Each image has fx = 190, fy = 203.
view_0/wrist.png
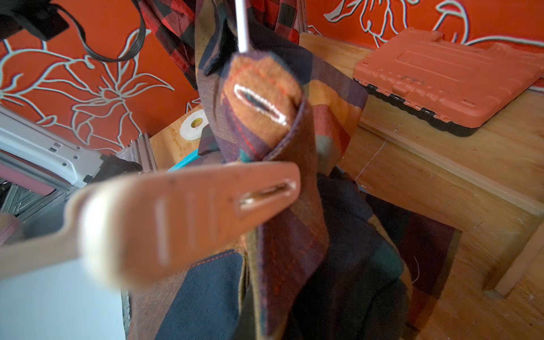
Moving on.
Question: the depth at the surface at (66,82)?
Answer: 52 centimeters

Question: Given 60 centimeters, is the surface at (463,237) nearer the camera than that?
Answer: yes

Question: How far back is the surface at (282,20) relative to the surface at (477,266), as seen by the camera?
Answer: 20 centimeters

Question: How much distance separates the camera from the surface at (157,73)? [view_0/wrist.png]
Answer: 62 centimeters

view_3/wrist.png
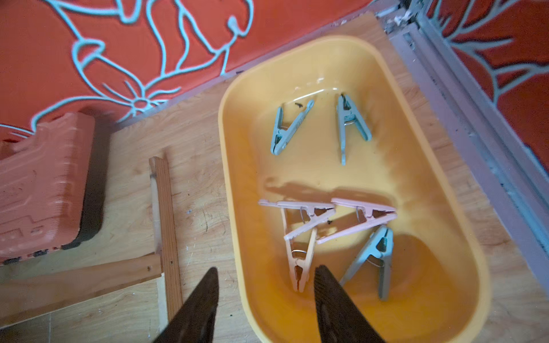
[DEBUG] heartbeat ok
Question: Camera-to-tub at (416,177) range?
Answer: 16 centimeters

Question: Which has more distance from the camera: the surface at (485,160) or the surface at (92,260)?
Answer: the surface at (92,260)

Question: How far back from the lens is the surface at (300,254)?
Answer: 20 centimeters

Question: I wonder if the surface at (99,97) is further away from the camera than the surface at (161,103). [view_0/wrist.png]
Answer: no

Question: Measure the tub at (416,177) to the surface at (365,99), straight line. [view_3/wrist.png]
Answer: 9 centimeters

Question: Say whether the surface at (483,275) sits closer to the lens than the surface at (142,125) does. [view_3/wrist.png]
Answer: yes

